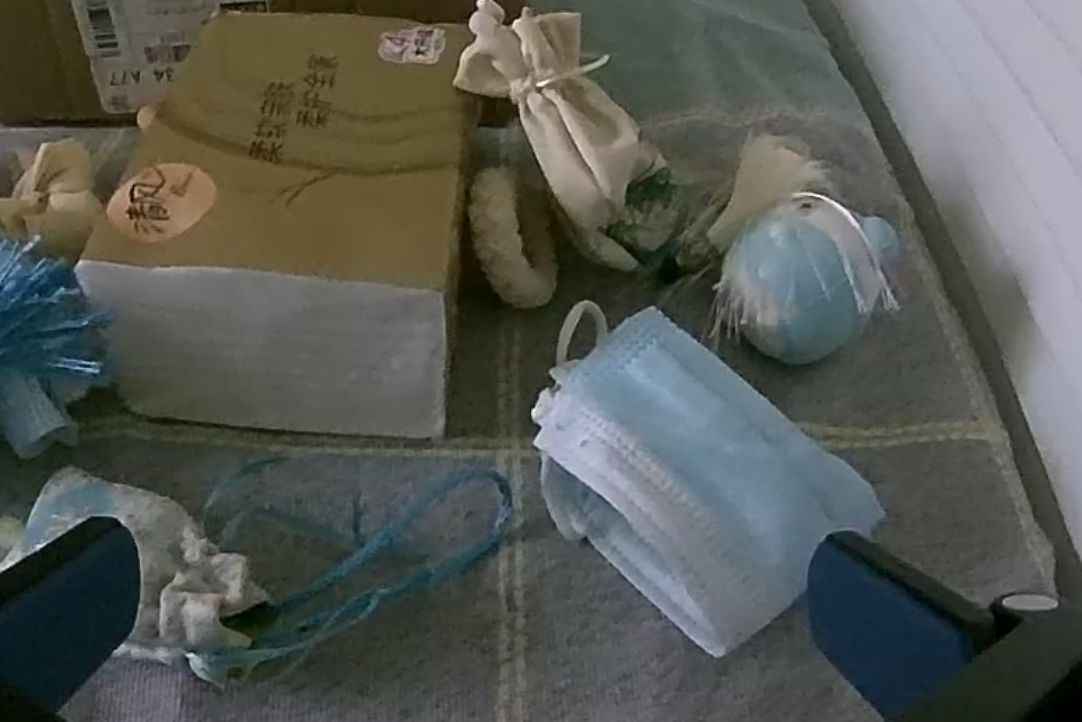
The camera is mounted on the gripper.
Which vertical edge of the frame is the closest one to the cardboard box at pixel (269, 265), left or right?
left
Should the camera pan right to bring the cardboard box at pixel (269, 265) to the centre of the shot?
no
